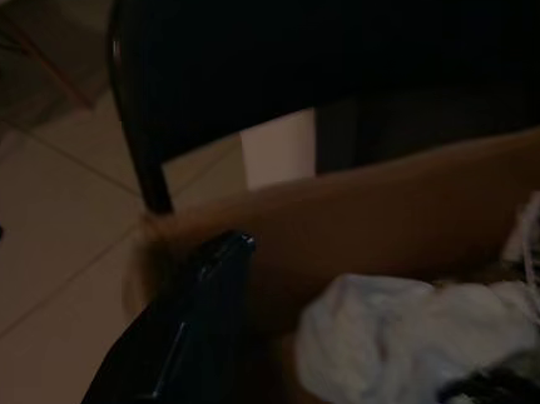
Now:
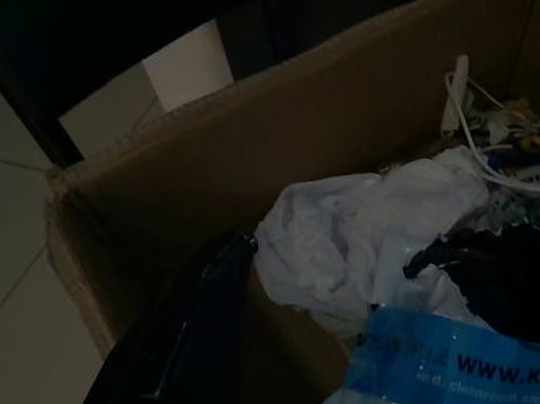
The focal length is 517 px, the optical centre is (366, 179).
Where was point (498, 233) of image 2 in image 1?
[538, 383]
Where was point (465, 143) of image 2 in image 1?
[523, 278]
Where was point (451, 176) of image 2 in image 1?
[503, 310]
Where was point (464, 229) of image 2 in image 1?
[504, 367]
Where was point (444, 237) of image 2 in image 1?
[482, 369]
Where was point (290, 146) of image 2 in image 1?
[356, 240]
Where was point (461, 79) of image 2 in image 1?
[533, 212]
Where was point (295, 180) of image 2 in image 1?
[350, 271]
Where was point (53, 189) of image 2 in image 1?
[144, 232]
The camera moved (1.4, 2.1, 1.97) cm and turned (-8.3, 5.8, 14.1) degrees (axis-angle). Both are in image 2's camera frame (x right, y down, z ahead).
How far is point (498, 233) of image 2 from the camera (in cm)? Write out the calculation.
Same point in image 1: (538, 383)
Lens distortion: small
With the camera's turn undone = (538, 383) rotated by (8.3, -5.8, -14.1) degrees = (509, 259)
Shift in y = 259 - 233 = 26 px
Pixels from centre = 259 - 179 = 80 px
Depth = (focal length * move down - pixels from centre * move ahead) / shift = (517 * 2.1 - 80 * 1.97) / 26 = (1085.7 - 157.6) / 26 = 928.1 / 26 = 35.7 cm
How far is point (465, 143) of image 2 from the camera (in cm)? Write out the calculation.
Same point in image 1: (523, 278)
Lens distortion: small
With the camera's turn undone = (523, 278) rotated by (8.3, -5.8, -14.1) degrees = (476, 168)
Shift in y = 168 - 143 = 25 px
Pixels from centre = 168 - 179 = -11 px
Depth = (focal length * move down - pixels from centre * move ahead) / shift = (517 * 2.1 - (-11) * 1.97) / 25 = (1085.7 - (-21.67)) / 25 = 1107.37 / 25 = 44.3 cm
